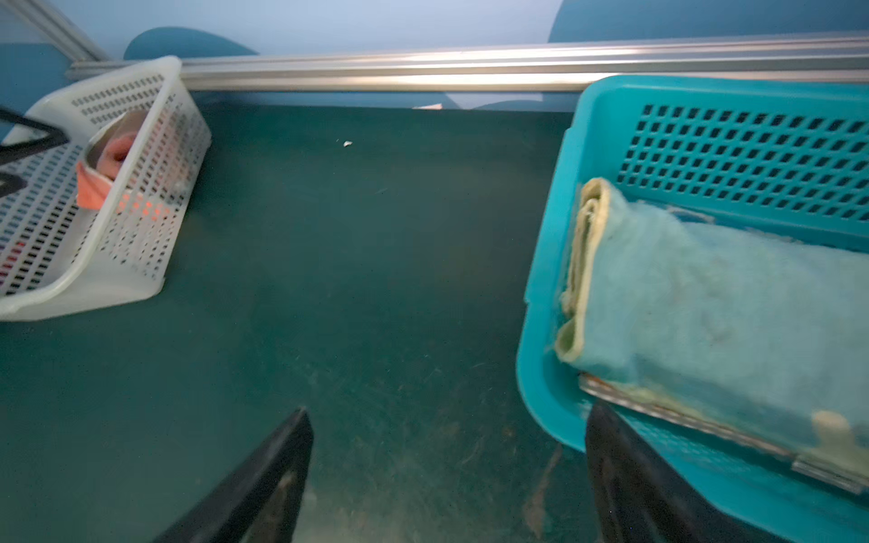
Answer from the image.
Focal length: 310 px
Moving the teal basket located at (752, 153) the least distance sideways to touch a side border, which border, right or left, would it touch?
right

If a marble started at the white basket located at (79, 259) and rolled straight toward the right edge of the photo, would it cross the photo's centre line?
yes

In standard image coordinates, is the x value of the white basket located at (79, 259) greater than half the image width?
no

